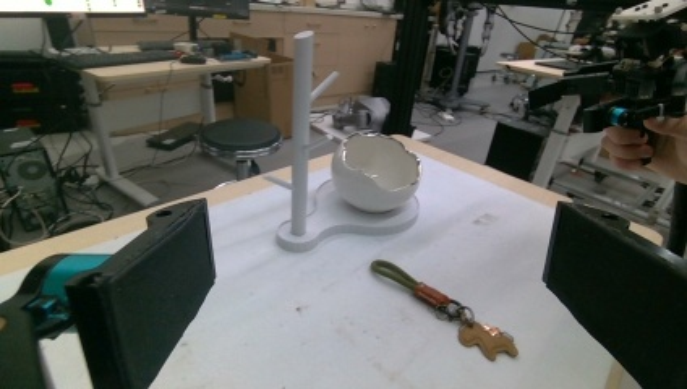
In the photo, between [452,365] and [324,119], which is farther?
[324,119]

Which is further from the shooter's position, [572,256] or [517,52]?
[517,52]

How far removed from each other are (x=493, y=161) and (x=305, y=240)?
2.283 meters

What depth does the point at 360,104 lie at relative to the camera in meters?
2.654

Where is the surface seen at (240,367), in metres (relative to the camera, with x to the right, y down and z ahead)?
(-0.090, 0.155, 0.312)

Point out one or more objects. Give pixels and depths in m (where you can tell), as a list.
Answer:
- white stand [303, 136]: 0.405 m
- white bowl [376, 172]
- white mat [324, 324]: 0.361 m
- keychain [441, 302]: 0.387 m

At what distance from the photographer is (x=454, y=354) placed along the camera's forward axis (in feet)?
1.124

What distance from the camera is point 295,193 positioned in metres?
0.442

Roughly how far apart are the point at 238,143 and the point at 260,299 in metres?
0.948

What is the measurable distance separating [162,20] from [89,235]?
2.102 meters

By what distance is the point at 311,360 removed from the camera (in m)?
0.324

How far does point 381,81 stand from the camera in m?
3.534

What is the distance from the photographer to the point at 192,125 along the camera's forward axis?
206.9 cm

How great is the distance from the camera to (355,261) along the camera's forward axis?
17.81 inches

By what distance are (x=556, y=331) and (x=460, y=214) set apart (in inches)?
9.30

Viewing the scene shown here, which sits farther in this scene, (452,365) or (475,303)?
(475,303)

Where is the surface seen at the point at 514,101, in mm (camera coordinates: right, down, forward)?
(2090, -1113, 4228)

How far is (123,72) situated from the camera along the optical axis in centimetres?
128.4
